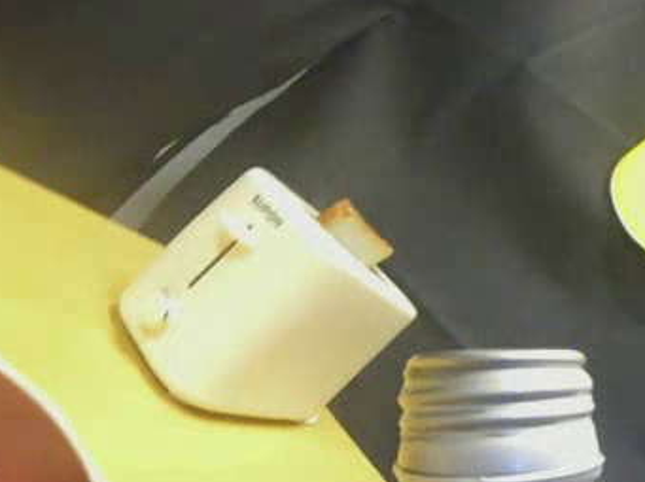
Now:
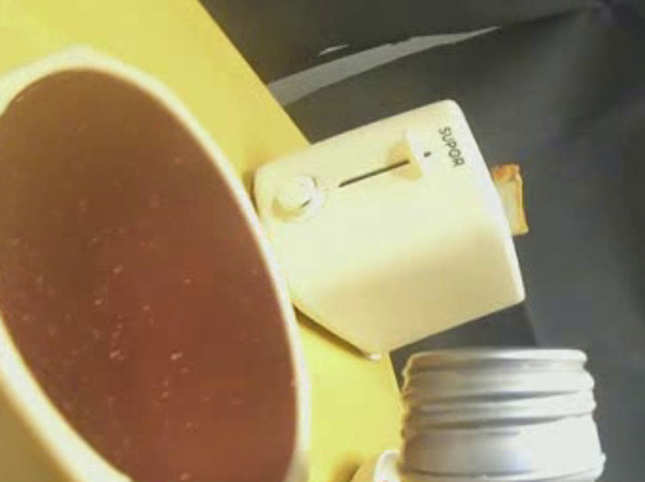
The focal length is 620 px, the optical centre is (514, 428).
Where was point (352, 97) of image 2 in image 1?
[201, 183]
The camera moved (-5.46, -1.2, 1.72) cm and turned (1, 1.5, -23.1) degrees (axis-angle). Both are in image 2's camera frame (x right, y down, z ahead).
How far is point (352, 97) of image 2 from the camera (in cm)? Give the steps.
In image 1: (201, 183)
Lens distortion: too large to triangulate
Depth by eye ≈ 77.4 cm
